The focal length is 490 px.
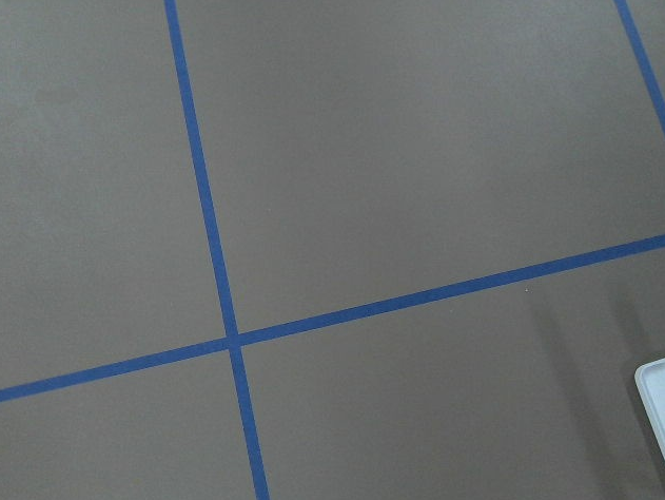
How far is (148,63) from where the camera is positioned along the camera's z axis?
446mm

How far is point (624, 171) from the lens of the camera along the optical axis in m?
0.41

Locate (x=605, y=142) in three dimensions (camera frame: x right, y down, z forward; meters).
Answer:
(0.232, -0.091, 0.417)

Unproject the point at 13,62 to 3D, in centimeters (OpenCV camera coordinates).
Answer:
(-29.5, -17.3, 45.1)

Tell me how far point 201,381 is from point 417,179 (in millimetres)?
244

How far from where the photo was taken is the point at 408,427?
0.38m

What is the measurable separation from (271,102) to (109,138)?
0.483 feet

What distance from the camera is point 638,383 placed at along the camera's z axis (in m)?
0.38

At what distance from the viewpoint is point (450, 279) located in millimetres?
402

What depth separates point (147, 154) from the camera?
430 millimetres

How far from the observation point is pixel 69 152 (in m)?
0.43

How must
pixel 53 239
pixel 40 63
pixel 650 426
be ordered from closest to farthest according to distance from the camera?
1. pixel 650 426
2. pixel 53 239
3. pixel 40 63

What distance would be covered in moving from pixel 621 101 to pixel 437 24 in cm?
17.3

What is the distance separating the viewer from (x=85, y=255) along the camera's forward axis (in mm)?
416

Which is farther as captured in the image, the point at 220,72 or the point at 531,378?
the point at 220,72

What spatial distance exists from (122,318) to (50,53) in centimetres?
25.8

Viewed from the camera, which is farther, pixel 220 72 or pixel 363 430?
pixel 220 72

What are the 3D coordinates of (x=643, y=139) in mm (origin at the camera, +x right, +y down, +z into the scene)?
(264, -94, 417)

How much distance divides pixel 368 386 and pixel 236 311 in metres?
0.12

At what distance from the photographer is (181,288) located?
40.8cm

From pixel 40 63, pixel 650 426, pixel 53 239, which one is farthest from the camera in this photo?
pixel 40 63

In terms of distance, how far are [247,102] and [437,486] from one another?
0.35 metres
